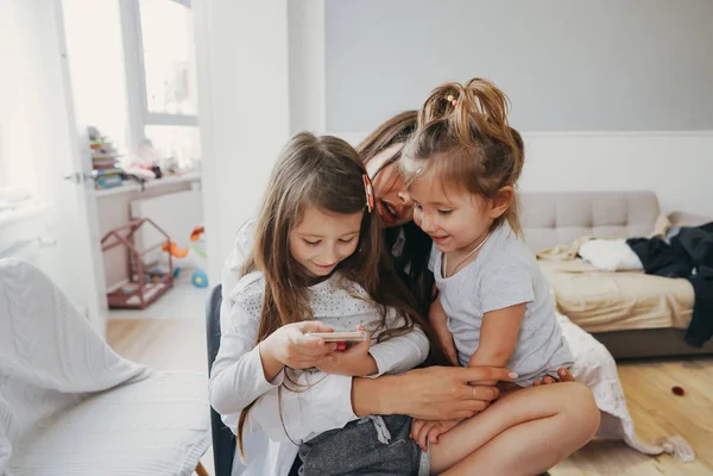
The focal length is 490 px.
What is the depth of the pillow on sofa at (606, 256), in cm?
271.3
